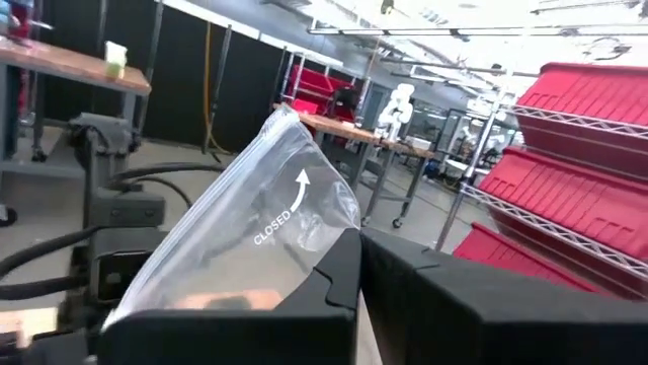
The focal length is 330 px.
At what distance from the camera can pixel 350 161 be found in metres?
3.642

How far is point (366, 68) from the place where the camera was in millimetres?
5711

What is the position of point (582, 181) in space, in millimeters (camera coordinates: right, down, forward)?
(833, -9, 1052)

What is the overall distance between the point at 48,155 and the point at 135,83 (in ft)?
3.801

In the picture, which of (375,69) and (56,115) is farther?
(375,69)

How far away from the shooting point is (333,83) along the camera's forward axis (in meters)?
4.791

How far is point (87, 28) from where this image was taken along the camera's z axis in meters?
3.653

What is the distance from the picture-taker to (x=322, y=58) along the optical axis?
17.063ft

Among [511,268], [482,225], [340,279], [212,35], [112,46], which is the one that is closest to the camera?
[340,279]

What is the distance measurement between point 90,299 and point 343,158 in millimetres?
3566

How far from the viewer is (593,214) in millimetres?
976

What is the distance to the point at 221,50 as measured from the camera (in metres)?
4.333

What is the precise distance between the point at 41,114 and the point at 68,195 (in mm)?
807

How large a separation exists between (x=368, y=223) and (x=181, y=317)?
3652 millimetres

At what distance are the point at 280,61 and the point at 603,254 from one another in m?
4.521

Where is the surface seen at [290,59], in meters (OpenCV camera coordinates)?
(-0.509, -1.812, 4.741)

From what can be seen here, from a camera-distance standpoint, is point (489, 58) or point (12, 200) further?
point (489, 58)

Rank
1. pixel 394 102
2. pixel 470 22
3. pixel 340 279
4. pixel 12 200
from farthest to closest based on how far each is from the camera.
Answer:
pixel 470 22
pixel 394 102
pixel 12 200
pixel 340 279

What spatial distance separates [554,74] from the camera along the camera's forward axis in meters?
1.157

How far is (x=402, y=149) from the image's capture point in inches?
134.18

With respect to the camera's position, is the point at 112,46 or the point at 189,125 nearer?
the point at 112,46

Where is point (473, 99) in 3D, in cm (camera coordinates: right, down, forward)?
(244.5, -140.1, 540.0)

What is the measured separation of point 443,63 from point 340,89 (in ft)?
6.726
